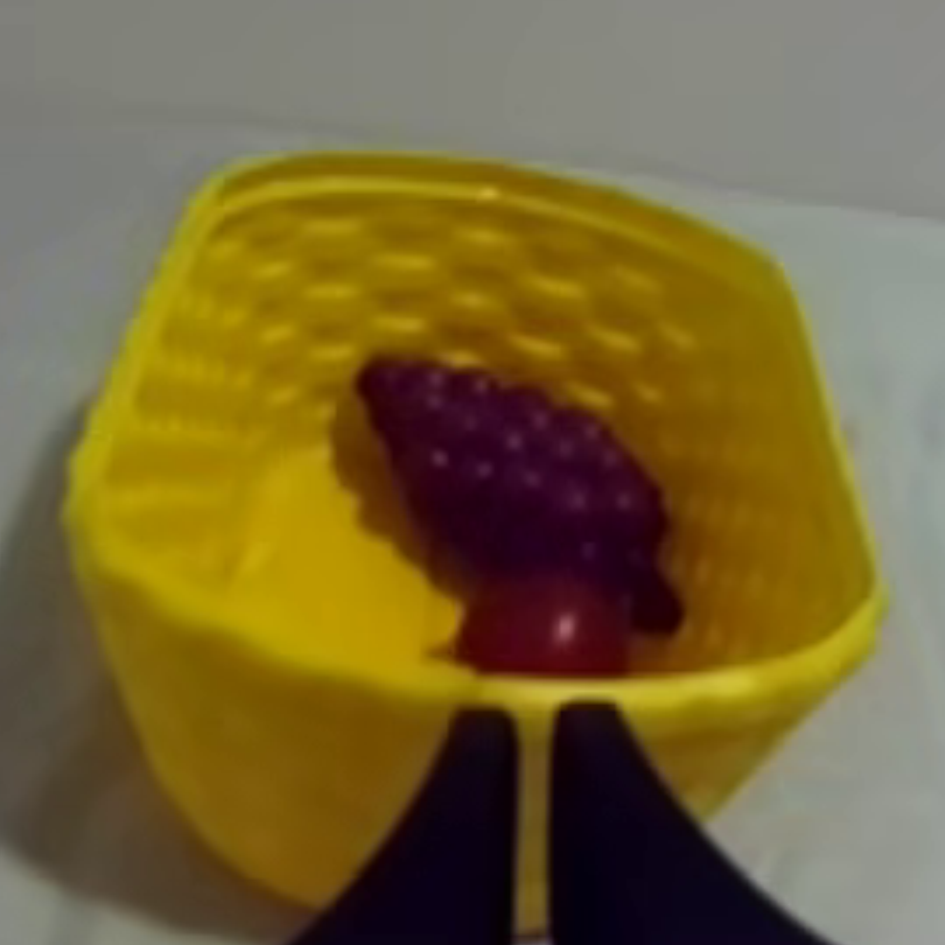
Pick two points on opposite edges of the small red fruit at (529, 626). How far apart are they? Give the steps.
Actual size ≈ 4.8 cm
Opposite edges: (460, 626), (628, 626)
Size in the image = 628 − 460 = 168 px
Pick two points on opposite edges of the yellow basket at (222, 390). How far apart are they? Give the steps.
Actual size ≈ 18.2 cm
Opposite edges: (66, 496), (877, 587)
Size in the image = √((877 − 66)² + (587 − 496)²) = 816 px
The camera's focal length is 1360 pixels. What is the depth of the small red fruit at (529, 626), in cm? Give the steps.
Distance from the camera = focal length × actual size ÷ size in the image = 1360 × 4.8 ÷ 168 = 38.9 cm
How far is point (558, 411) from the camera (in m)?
0.451
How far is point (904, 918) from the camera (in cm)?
36.1
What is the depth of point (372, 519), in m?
0.458
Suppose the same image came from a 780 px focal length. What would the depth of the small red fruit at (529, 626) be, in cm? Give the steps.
Distance from the camera = focal length × actual size ÷ size in the image = 780 × 4.8 ÷ 168 = 22.3 cm
